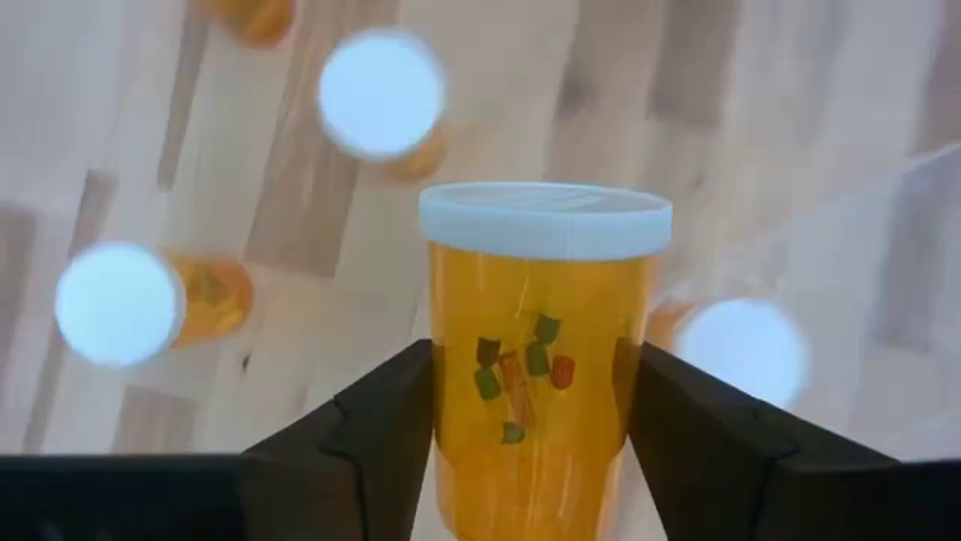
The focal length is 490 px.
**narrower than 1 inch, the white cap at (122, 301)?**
no

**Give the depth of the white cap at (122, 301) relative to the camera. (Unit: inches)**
about 6.9 inches

